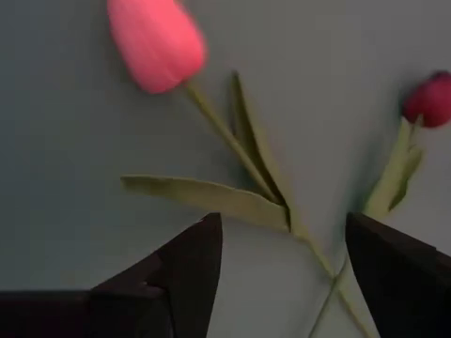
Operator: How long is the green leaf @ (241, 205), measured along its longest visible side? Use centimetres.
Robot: 7.6 centimetres.
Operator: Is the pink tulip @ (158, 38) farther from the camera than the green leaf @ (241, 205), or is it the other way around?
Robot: The green leaf.
